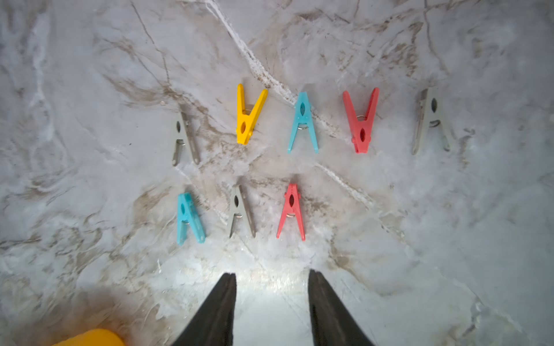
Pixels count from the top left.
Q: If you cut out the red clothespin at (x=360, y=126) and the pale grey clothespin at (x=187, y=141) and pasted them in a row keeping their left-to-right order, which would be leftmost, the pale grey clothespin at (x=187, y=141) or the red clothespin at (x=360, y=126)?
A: The pale grey clothespin
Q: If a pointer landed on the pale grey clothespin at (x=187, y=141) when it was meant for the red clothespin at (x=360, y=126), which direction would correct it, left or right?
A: Right
